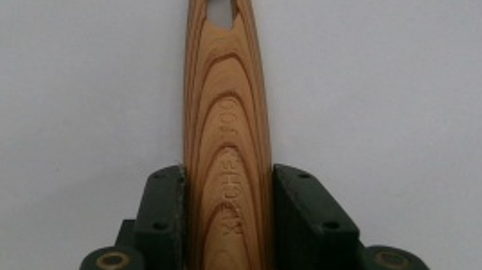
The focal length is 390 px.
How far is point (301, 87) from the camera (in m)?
0.12
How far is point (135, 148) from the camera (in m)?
0.12
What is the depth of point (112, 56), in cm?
12.4
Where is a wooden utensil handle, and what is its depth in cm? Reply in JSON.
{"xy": [229, 123], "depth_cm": 9.2}
